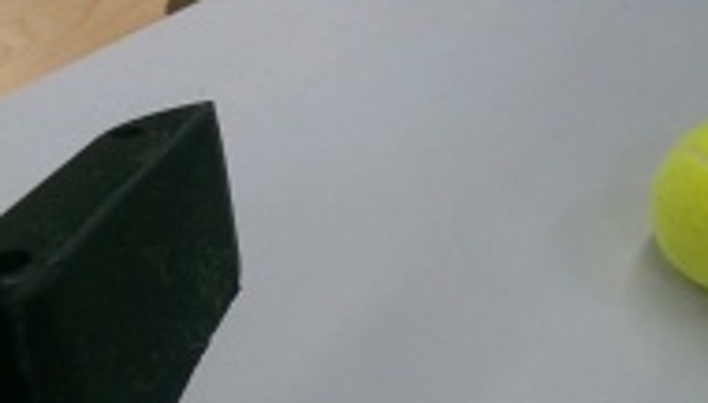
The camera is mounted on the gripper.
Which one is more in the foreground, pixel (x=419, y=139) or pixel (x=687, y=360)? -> Going with pixel (x=687, y=360).
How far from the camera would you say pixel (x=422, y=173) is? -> Looks like 33.9 centimetres.
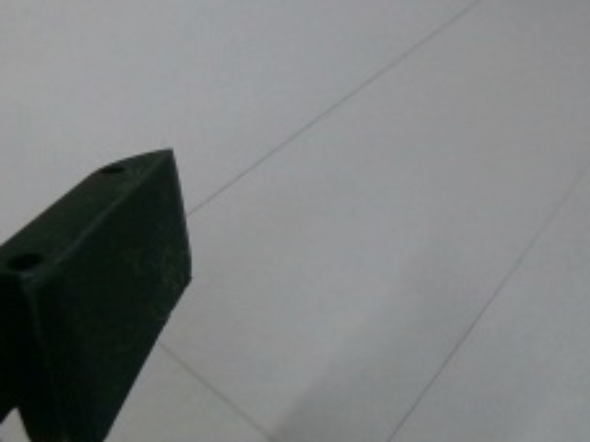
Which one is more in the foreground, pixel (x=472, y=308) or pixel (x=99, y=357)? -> Going with pixel (x=99, y=357).
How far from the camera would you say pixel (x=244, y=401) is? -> Looks like 14.4 centimetres.
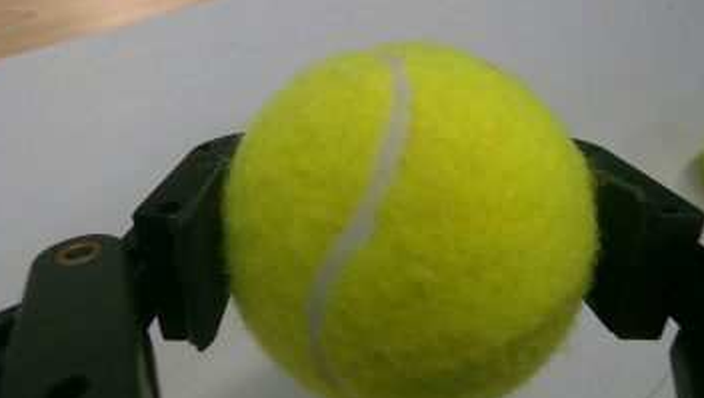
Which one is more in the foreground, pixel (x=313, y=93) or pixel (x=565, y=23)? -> Going with pixel (x=313, y=93).
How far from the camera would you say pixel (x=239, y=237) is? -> Looks like 6.1 centimetres.
